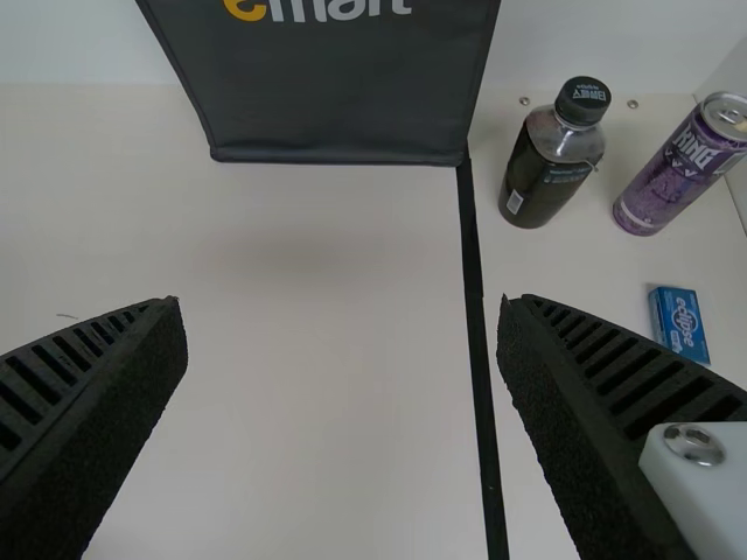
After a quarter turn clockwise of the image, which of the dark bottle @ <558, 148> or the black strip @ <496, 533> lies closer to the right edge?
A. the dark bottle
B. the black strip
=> A
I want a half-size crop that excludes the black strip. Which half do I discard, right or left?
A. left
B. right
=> B
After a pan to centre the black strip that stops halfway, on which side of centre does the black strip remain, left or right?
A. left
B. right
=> B
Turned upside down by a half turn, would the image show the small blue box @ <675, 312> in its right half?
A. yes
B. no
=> B
